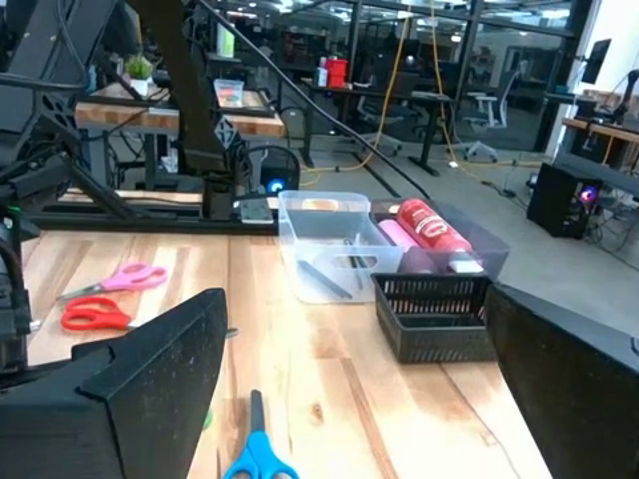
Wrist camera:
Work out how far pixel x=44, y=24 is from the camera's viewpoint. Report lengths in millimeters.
Around 328 millimeters

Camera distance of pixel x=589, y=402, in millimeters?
Around 77 millimeters

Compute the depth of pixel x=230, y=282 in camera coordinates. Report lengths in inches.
Around 22.0 inches

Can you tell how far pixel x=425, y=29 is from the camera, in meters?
Around 4.293 meters

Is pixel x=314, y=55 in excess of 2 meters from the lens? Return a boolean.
True

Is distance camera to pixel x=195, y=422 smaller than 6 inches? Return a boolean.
True

